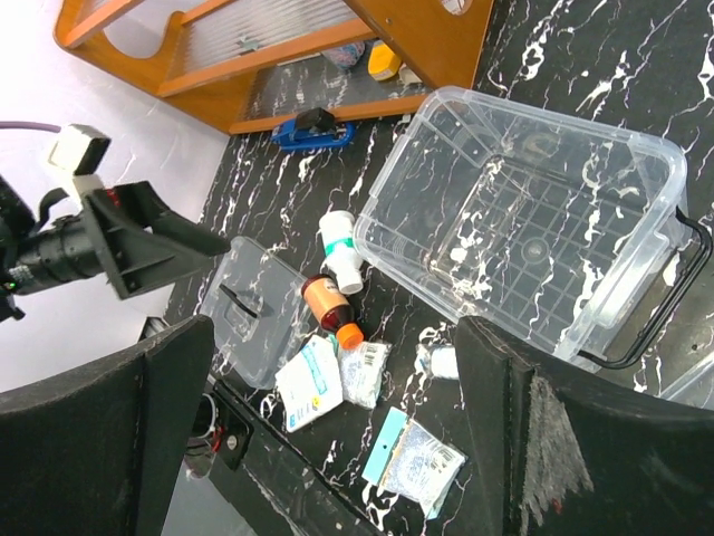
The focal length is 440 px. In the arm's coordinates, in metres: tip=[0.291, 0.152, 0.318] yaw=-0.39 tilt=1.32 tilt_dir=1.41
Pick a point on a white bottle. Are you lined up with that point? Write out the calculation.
White bottle: at (336, 223)
Where the gripper would land, going straight down: (576, 384)
Offset right in the picture: about -0.231 m
Offset up in the picture: about 0.206 m
Picture right, in the arm's axes = (cos(yaw), sin(yaw)) = (cos(-0.39), sin(-0.39)) = (0.925, -0.380)
Picture up, in the arm's axes = (-sin(yaw), cos(yaw)) = (0.380, 0.925)
Move = offset right * picture right + offset up * picture up = -0.231 * (0.925, -0.380) + 0.206 * (0.380, 0.925) = (-0.135, 0.278) m
Goal = tip + move = (0.291, 0.152) + (-0.135, 0.278) = (0.156, 0.430) m
Length of the move = sqrt((-0.135)^2 + 0.278^2) = 0.309 m
Lined up (within 0.02 m)? 0.309 >= 0.02, so no
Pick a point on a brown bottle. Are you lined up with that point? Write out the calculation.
Brown bottle: at (330, 307)
Where the gripper would land, going straight down: (576, 384)
Offset right in the picture: about -0.240 m
Offset up in the picture: about 0.102 m
Picture right, in the arm's axes = (cos(yaw), sin(yaw)) = (cos(-0.39), sin(-0.39)) = (0.925, -0.380)
Picture up, in the arm's axes = (-sin(yaw), cos(yaw)) = (0.380, 0.925)
Move = offset right * picture right + offset up * picture up = -0.240 * (0.925, -0.380) + 0.102 * (0.380, 0.925) = (-0.183, 0.186) m
Goal = tip + move = (0.291, 0.152) + (-0.183, 0.186) = (0.108, 0.338) m
Length of the move = sqrt((-0.183)^2 + 0.186^2) = 0.261 m
Lined up (within 0.02 m)? 0.261 >= 0.02, so no
